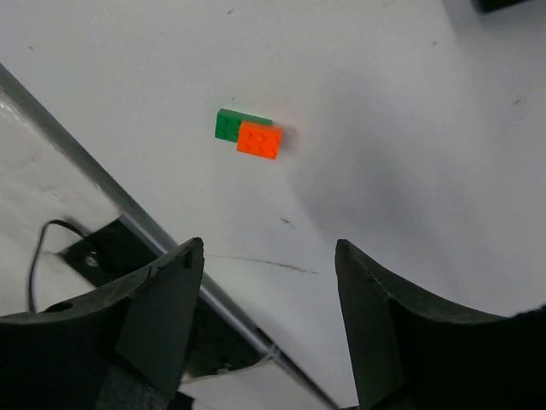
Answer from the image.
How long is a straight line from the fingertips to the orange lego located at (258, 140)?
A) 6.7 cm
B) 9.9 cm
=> A) 6.7 cm
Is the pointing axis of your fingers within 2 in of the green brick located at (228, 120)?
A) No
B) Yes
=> B) Yes
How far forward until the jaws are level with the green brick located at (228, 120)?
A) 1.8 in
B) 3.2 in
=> B) 3.2 in
